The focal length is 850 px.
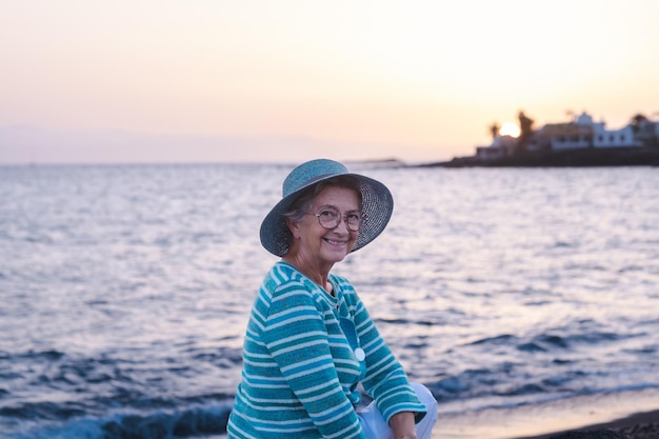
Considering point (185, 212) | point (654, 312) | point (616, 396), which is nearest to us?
point (616, 396)

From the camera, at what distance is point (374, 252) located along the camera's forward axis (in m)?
21.5

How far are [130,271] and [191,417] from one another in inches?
465

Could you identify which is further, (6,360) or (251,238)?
(251,238)

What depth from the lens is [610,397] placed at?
23.8 feet

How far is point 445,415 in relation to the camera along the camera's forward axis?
6.96 meters

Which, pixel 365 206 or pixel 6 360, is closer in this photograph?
pixel 365 206

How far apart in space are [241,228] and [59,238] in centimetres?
663

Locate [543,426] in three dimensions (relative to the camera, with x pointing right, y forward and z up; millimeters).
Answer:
(1609, 6414, -1558)

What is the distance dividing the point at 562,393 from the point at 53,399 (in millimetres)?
4652

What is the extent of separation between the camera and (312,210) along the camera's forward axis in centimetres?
295

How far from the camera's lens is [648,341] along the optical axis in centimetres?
948

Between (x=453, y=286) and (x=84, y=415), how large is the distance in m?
8.62

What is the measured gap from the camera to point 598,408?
6.88m

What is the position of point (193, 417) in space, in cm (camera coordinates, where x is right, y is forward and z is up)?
(-115, 723, -168)

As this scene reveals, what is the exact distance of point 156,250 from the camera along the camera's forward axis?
78.4ft

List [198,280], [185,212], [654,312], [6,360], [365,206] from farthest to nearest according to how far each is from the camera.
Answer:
[185,212] > [198,280] > [654,312] > [6,360] > [365,206]

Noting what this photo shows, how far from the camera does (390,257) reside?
1998cm

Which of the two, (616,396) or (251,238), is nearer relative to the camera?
(616,396)

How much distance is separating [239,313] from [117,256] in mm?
10471

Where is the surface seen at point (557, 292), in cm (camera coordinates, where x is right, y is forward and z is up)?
(367, 1375, -117)

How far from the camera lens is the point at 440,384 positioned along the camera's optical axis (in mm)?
8078

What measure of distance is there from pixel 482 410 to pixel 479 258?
1308 centimetres
